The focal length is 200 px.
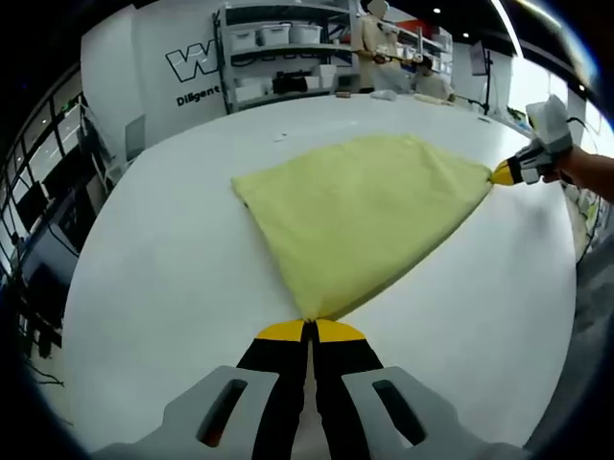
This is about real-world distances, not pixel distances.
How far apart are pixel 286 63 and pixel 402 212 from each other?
2.806 m

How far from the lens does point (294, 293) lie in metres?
0.135

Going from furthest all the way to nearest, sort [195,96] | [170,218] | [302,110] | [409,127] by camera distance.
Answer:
[195,96]
[302,110]
[409,127]
[170,218]

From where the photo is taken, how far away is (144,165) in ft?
1.457

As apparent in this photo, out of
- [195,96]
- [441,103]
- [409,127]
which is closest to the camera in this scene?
[409,127]

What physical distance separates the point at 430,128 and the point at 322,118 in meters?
0.303

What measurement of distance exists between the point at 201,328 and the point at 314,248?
0.106 m

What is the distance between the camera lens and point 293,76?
211.7cm

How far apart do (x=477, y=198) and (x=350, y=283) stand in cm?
21.5

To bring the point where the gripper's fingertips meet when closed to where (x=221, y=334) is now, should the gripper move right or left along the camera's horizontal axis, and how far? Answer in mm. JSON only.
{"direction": "left", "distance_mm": 59}

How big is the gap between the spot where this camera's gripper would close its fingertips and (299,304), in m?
0.006

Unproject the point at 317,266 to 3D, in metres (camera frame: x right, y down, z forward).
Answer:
(0.004, 0.027, 0.147)

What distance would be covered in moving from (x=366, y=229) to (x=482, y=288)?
0.116 meters

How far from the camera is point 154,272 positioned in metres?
0.156

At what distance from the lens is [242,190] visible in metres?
0.239

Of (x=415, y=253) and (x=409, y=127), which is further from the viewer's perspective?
(x=409, y=127)

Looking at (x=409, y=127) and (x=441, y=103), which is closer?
(x=409, y=127)

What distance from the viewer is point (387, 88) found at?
3.600 ft

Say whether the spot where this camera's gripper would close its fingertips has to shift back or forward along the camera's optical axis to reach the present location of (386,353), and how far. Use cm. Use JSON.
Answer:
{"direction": "back", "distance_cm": 2.3}

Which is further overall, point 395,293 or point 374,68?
point 374,68

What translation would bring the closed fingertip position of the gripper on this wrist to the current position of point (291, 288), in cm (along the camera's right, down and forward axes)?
(-1.2, -0.9, 1.3)

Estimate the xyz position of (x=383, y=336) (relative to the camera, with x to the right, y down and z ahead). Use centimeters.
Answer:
(4.5, 6.7, 11.0)

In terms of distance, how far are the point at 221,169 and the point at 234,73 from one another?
238.0 centimetres

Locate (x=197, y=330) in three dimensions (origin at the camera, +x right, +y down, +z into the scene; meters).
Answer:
(-0.083, 0.073, 0.118)

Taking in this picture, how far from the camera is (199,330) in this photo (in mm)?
118

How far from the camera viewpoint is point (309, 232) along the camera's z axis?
0.172m

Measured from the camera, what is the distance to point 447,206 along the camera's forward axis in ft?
0.605
